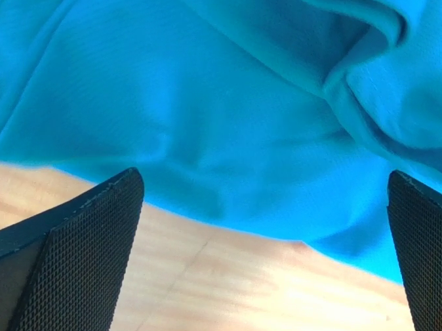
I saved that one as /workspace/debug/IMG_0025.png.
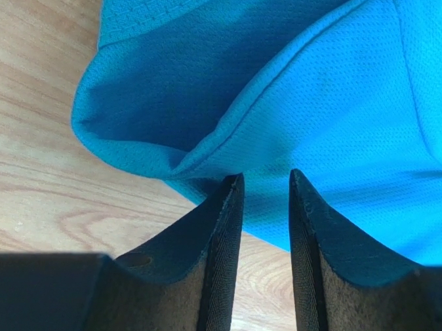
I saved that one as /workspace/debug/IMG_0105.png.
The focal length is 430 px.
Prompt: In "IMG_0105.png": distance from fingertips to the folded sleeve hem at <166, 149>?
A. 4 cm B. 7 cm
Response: A

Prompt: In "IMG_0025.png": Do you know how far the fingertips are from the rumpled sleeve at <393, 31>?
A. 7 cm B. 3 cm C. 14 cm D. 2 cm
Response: A

